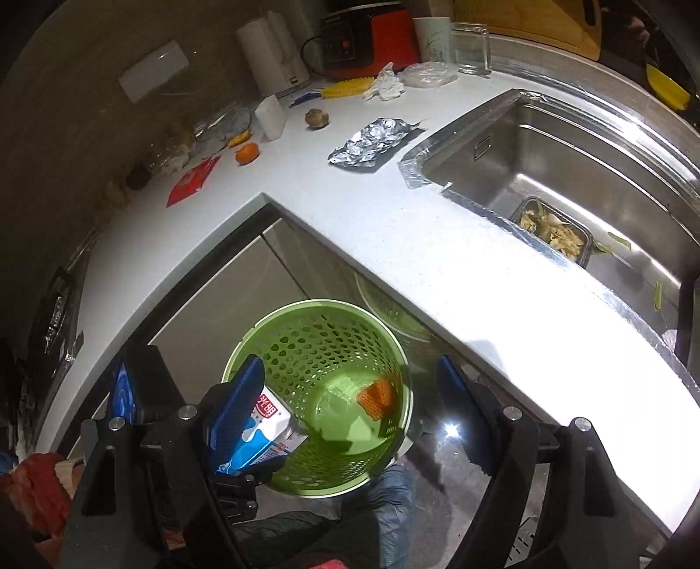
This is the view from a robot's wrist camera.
Pixel <131, 280> has a depth from the camera of 29.2 centimetres.
Pixel <326, 242> has a depth from the camera of 22.6 centimetres.
Of pixel <423, 125> and pixel <299, 456>, the lower depth value goes to pixel <423, 125>.
The distance between the lens and pixel <536, 374> is 12.3 centimetres.
The 3D distance between pixel <536, 374> and pixel <131, 280> comes to 45.5 centimetres.
